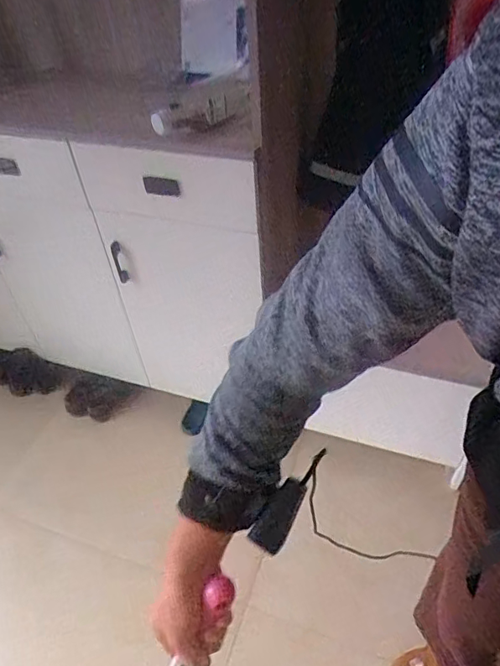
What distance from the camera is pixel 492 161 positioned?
0.197m

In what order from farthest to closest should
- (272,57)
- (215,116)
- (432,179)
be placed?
(215,116) → (272,57) → (432,179)

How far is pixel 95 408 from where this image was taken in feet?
5.392

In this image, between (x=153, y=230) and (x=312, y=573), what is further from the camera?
(x=312, y=573)

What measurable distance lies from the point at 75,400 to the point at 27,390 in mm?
248

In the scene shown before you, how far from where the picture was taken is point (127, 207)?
3.297 feet

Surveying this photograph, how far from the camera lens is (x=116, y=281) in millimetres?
1243

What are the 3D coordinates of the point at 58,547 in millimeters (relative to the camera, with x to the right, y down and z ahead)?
(-505, 564, 1293)

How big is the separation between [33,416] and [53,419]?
6.4cm

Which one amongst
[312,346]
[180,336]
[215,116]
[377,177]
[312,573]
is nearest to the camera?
[377,177]

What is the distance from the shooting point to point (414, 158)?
0.789 feet

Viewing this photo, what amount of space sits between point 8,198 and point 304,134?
68.7 cm

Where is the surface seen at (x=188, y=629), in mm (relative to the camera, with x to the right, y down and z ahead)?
(-60, 288, 477)

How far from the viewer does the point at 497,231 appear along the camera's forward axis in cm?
20.8

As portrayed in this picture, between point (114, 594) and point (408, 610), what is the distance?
74.2 cm

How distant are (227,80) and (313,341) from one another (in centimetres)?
76.8

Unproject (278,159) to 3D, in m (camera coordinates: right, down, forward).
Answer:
(0.056, -0.333, 0.944)

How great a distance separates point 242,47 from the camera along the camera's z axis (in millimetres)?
1021

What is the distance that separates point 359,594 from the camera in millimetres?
1244

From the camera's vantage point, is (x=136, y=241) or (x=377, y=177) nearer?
(x=377, y=177)

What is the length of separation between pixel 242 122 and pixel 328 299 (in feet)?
2.346

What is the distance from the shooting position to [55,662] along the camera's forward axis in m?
1.151

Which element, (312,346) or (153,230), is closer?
(312,346)
